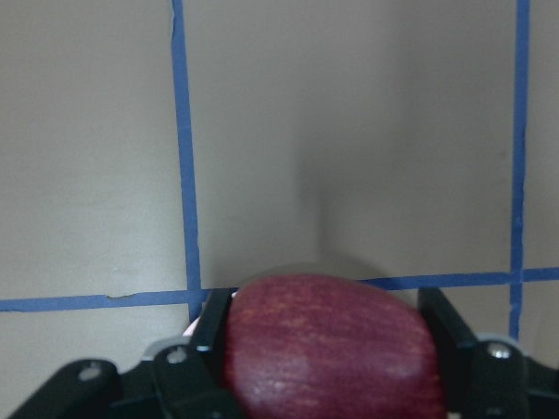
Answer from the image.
In this photo, of the spot at pixel column 535, row 97 and the spot at pixel column 362, row 379, the more distant one is the spot at pixel column 535, row 97.
The spot at pixel column 473, row 105 is at a depth of thirty-one centimetres.
The spot at pixel column 160, row 10 has a depth from the camera of thirty centimetres.
Taking depth into account, the spot at pixel column 473, row 105 and the spot at pixel column 160, row 10 are twenty-three centimetres apart.
By my estimate, the spot at pixel column 509, row 204 is thirty-one centimetres from the camera.
By my estimate, the spot at pixel column 176, row 72 is thirty centimetres from the camera.
Seen from the camera, the spot at pixel column 363, row 116 lies at a depth of thirty-one centimetres.
